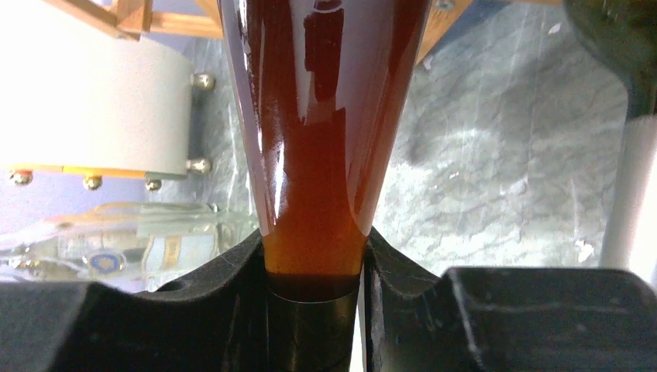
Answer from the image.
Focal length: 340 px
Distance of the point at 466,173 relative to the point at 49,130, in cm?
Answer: Close to 41.3 cm.
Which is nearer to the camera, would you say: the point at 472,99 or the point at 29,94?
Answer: The point at 472,99, it seems.
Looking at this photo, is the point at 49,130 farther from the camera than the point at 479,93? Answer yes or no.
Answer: Yes
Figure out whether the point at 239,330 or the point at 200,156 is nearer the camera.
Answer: The point at 239,330 is nearer.
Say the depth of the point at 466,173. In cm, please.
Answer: 20.9 cm.
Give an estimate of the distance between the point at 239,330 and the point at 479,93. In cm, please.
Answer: Estimated: 18.9 cm.
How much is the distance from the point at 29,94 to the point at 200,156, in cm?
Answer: The distance is about 21.8 cm.
